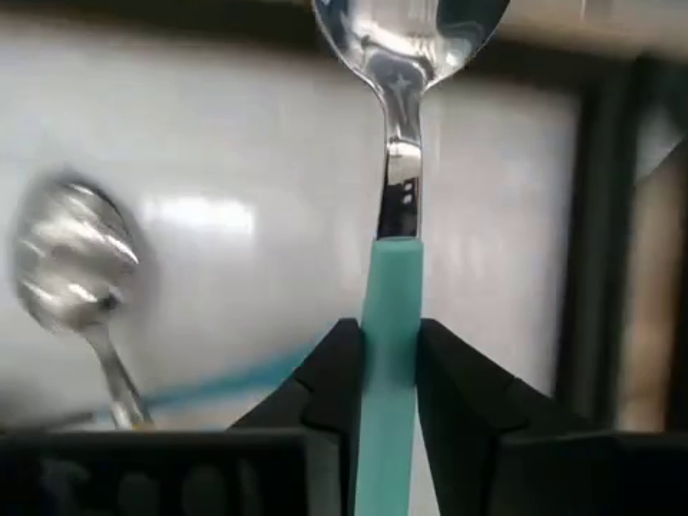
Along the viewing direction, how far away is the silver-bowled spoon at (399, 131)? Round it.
approximately 11cm
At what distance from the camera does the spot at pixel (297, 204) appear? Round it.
approximately 20cm
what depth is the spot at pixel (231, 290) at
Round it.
approximately 20cm
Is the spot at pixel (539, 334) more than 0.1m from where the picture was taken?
yes
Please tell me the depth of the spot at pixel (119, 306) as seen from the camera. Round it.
approximately 19cm
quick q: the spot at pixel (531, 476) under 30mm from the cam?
no
